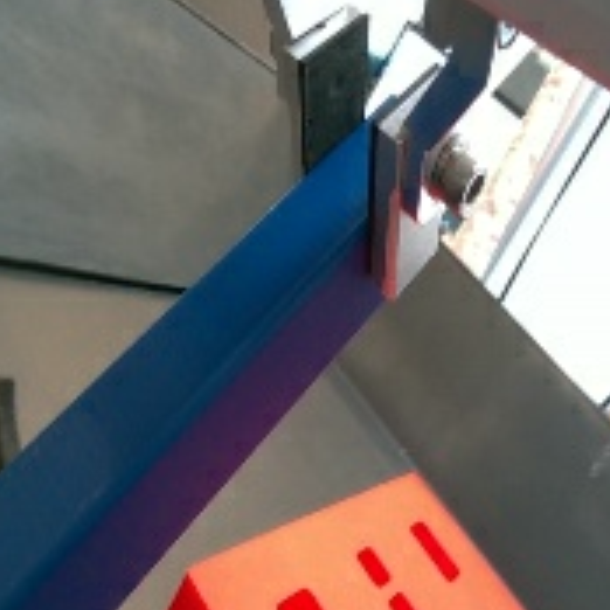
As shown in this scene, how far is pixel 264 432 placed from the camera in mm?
139

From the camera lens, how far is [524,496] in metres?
0.49

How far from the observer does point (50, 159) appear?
15.65 inches

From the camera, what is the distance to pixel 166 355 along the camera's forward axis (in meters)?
0.12

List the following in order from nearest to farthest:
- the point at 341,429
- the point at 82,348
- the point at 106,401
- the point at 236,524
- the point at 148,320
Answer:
the point at 106,401, the point at 236,524, the point at 82,348, the point at 148,320, the point at 341,429

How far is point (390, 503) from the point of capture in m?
0.35

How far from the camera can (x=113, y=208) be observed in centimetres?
43.7

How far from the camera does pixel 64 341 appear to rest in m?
0.35

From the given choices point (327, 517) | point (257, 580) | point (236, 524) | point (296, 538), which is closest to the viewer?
point (257, 580)

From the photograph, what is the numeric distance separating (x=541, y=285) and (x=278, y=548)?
68.5cm

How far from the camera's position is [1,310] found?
338 millimetres

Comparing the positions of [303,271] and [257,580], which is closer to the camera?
[303,271]

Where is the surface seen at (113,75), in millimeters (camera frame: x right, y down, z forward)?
(-152, -138, 451)

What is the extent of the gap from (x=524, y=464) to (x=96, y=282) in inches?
15.45

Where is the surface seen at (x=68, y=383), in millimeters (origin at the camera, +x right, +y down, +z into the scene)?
(-140, 35, 331)

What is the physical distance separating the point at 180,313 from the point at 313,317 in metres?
0.03

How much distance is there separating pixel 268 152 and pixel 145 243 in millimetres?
203

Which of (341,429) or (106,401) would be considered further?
(341,429)

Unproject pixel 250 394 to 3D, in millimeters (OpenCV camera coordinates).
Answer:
(-12, 16, 128)

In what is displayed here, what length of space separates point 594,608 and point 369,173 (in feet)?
1.50

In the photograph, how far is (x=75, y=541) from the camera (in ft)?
0.35

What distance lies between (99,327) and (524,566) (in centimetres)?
39.3

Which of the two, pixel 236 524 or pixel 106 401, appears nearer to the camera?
pixel 106 401
